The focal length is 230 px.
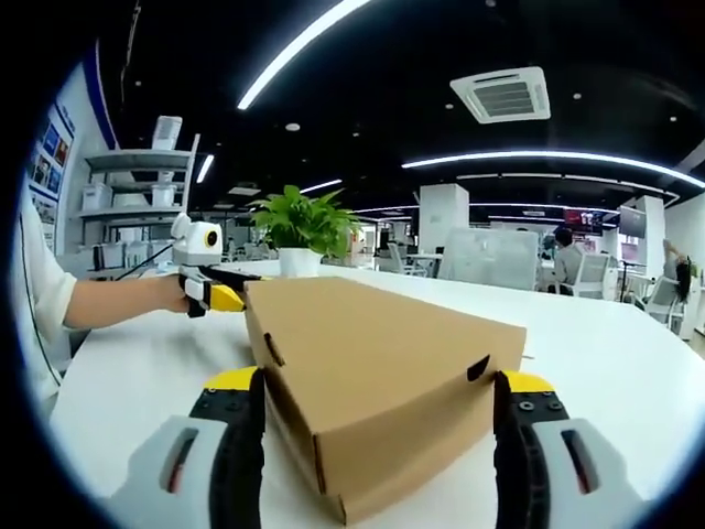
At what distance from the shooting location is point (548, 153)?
99.15 inches

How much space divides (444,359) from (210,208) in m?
6.569

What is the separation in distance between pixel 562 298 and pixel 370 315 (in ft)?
2.685

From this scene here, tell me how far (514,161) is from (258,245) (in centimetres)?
589.0

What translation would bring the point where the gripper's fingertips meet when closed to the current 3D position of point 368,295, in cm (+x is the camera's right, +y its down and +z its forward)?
(-1.4, -2.8, 10.5)

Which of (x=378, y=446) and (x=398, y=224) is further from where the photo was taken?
(x=398, y=224)

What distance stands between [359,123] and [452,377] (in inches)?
133.13

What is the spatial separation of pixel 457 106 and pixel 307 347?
2987mm

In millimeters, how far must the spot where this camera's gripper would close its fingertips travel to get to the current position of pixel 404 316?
48

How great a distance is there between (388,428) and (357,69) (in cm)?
258.1

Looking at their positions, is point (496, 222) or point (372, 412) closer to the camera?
point (372, 412)

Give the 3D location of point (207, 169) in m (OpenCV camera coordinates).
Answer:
(-3.362, -2.044, 3.559)

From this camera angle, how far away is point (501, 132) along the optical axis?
2438 millimetres

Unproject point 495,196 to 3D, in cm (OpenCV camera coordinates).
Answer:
(308.3, -179.0, 499.9)

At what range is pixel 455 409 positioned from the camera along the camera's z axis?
92mm

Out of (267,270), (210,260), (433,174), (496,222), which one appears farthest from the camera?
(496,222)

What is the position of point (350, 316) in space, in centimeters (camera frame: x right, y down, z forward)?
(-1.5, 3.5, 16.7)

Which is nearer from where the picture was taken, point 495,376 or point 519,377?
point 519,377

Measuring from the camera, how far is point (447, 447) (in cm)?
9.8

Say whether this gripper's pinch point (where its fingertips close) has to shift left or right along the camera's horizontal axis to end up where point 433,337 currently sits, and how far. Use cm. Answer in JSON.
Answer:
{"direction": "right", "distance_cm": 2.5}

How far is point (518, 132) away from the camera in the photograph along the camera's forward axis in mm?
2299

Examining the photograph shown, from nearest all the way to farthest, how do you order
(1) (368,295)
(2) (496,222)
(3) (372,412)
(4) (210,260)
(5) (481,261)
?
(3) (372,412), (1) (368,295), (4) (210,260), (5) (481,261), (2) (496,222)

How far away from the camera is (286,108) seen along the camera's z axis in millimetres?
2288

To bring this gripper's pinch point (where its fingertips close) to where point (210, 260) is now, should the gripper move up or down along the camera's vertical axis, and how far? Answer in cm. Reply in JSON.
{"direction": "up", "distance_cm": 6.7}

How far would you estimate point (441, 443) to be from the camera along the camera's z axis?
9.3cm

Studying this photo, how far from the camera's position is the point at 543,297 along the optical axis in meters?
0.646

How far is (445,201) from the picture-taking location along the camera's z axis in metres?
4.877
